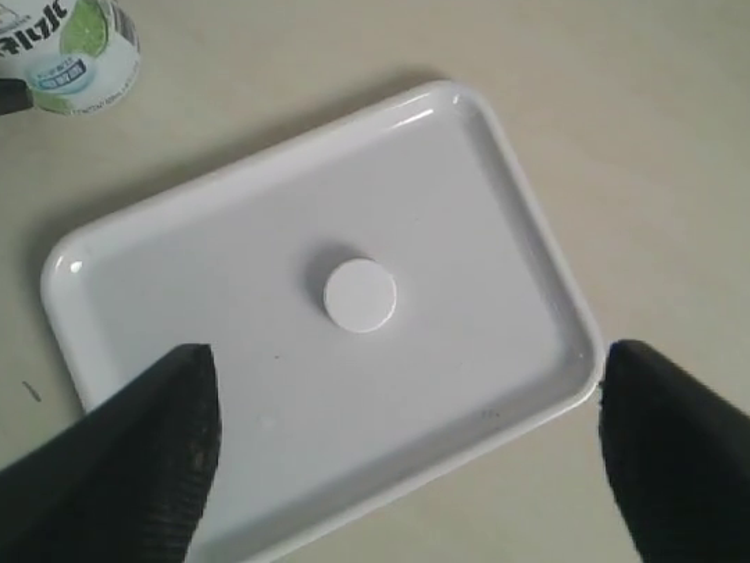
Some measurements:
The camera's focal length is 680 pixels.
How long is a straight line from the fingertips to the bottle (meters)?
0.255 metres
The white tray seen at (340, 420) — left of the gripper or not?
yes
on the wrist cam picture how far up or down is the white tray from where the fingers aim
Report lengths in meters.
0.166 metres down
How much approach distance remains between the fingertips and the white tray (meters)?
0.206 metres
